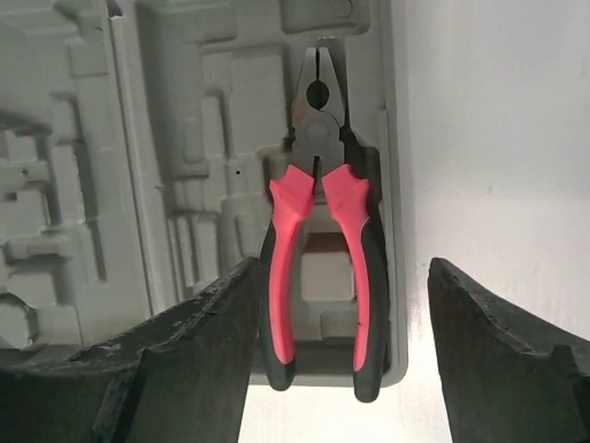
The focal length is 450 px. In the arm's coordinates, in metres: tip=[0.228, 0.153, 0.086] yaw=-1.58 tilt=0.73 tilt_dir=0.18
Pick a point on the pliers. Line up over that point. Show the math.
Pliers: at (319, 113)
Spot straight below the gripper: (365, 228)
Offset right in the image ≈ -0.023 m
Offset up in the image ≈ 0.052 m
Image right, in the arm's axes = (cos(yaw), sin(yaw)) = (cos(-1.58), sin(-1.58)) = (-0.009, -1.000)
Image up, in the arm's axes = (-sin(yaw), cos(yaw)) = (1.000, -0.009)
Move = offset right × image right + offset up × image up = -0.023 × (-0.009, -1.000) + 0.052 × (1.000, -0.009) = (0.052, 0.023) m
Goal = tip + move = (0.228, 0.153) + (0.052, 0.023) = (0.280, 0.176) m
Length of the move = √(0.052² + 0.023²) = 0.057 m
Lined up already (within 0.02 m)? 0.057 ≥ 0.02, so no
